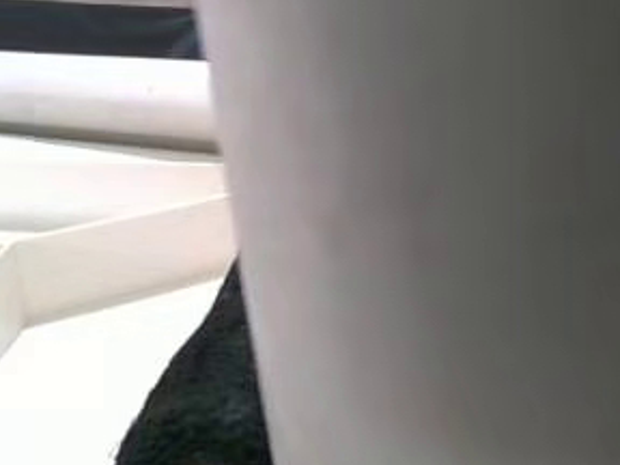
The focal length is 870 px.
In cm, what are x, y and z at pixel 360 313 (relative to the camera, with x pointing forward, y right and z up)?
(6.2, 0.4, -0.6)

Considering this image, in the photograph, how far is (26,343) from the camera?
0.32 m

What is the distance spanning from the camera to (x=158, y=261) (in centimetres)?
34.2

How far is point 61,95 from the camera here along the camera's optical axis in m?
0.41

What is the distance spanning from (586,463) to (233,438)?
3.1 centimetres

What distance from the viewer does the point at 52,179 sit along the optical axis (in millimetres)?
382

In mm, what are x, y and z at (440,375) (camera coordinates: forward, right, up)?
(61, 9, -10)

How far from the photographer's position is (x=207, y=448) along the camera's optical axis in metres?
0.08

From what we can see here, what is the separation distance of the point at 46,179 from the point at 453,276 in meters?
0.35

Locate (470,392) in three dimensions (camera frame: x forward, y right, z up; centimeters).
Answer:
(6.0, 1.1, -1.1)

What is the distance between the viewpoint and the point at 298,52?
2.23 inches

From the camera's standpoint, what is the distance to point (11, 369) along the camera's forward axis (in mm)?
306

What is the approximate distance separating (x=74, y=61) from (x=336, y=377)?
1.235ft

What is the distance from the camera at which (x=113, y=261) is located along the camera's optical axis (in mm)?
338

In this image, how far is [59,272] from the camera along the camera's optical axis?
1.091 feet
